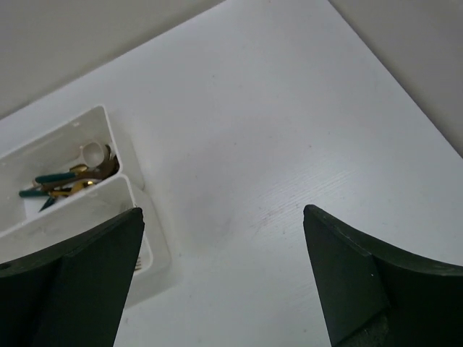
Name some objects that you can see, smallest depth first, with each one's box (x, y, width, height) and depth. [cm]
- white plastic bin: [0, 106, 171, 187]; 43.0 cm
- green handled utensil: [35, 172, 44, 12]; 51.2 cm
- green handled utensil: [19, 190, 29, 8]; 53.6 cm

